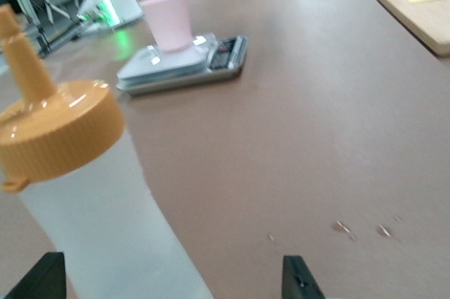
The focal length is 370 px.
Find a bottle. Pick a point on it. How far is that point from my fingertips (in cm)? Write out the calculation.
Where the fingertips would meet: pixel (177, 262), depth ≈ 16.4 cm
Bottle: pixel (108, 226), depth ≈ 15.3 cm
Ahead = object depth - fingertip depth = 15.3 - 16.4 = -1.1 cm
Right of the fingertips ≈ -2.8 cm
Down from the fingertips ≈ -1.9 cm
Straight-line distance = √(ahead² + right² + down²) = √((-1.1)² + (-2.8)² + (-1.9)²) = 3.6 cm
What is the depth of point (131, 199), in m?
0.159
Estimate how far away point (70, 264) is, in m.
0.162
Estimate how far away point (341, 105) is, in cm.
39.8
